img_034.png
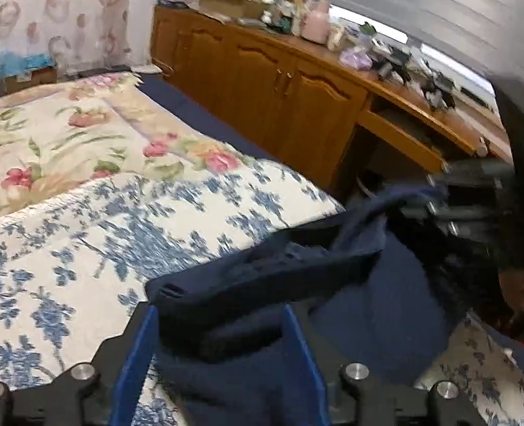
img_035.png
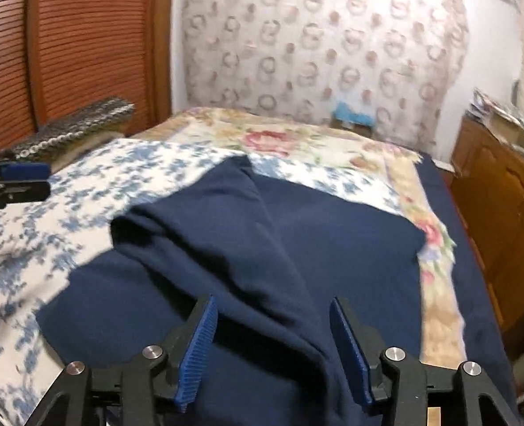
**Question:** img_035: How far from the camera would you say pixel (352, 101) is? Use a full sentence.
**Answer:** Seen from the camera, pixel (352, 101) lies at a depth of 75.3 inches.

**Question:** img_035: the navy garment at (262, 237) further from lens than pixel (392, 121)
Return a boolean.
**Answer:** false

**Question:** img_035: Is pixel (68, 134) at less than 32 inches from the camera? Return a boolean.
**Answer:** true

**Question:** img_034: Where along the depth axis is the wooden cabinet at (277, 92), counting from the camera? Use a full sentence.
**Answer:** The z-distance from the camera to the wooden cabinet at (277, 92) is 55.1 inches.

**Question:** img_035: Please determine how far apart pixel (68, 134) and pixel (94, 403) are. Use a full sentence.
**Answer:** In the real scene, pixel (68, 134) and pixel (94, 403) are separated by 19.8 inches, point to point.

